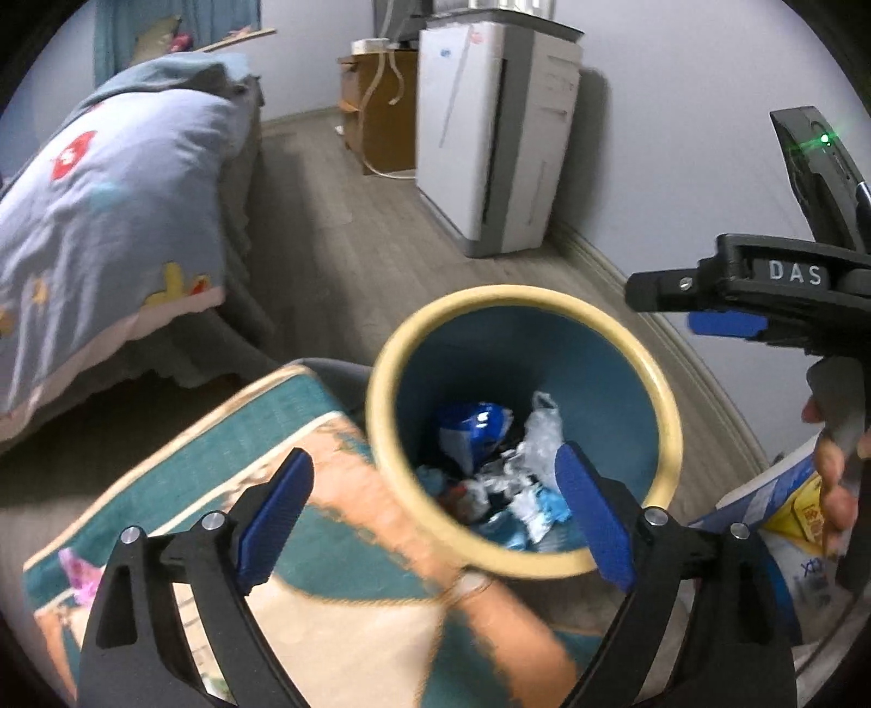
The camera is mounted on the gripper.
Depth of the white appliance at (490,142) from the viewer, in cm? 57.0 centimeters, roughly.
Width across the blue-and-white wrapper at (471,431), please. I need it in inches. My estimate is 3.2 inches.
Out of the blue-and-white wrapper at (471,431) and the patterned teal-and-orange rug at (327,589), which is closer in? Pretty sure it's the patterned teal-and-orange rug.
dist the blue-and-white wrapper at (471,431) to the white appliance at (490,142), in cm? It comes to 56.4 centimeters.
